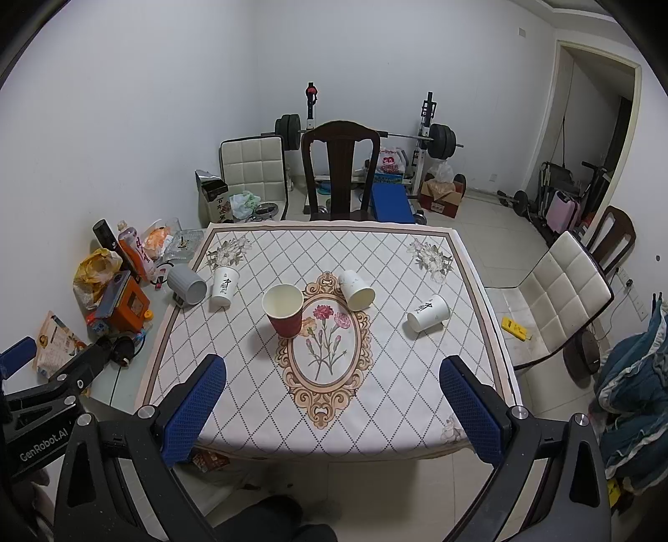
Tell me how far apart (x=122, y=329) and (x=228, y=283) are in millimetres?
373

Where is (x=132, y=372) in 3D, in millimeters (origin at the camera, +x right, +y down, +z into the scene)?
(-529, 239, 499)

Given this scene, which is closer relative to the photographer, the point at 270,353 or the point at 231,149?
the point at 270,353

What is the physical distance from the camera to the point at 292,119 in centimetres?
177.9

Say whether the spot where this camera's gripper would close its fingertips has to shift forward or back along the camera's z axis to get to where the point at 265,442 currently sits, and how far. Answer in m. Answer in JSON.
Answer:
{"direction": "forward", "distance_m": 0.297}

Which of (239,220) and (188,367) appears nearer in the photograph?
(188,367)

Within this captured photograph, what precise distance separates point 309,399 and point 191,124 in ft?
4.36

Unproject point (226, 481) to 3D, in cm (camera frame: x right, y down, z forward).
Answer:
(-32.5, 61.4, 56.9)

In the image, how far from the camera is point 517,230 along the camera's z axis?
2.21 meters

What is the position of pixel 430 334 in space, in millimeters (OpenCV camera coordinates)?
(242, 129, 595)

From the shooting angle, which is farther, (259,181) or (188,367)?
(259,181)

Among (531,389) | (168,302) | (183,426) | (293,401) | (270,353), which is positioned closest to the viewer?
(183,426)

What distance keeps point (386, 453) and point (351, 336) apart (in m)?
0.28

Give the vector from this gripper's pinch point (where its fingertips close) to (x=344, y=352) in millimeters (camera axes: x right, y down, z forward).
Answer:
(26, 121, 438)

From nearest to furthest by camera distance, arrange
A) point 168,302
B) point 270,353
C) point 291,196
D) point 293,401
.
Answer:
1. point 293,401
2. point 270,353
3. point 168,302
4. point 291,196

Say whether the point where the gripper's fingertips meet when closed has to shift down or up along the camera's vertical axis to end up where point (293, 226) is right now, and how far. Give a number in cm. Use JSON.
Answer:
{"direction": "up", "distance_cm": 23.4}

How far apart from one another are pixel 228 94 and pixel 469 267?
68.65 inches

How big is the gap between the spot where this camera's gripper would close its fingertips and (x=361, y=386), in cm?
43.0

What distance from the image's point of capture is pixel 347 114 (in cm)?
201.1

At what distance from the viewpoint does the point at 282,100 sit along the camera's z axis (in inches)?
73.92

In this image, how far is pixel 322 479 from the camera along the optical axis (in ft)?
2.94

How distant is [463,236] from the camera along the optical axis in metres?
2.06

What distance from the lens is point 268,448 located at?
1.387 feet

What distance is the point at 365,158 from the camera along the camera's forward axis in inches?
91.03

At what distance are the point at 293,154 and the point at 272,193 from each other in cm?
102.8

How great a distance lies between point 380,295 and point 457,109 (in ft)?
7.78

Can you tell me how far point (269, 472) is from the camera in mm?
872
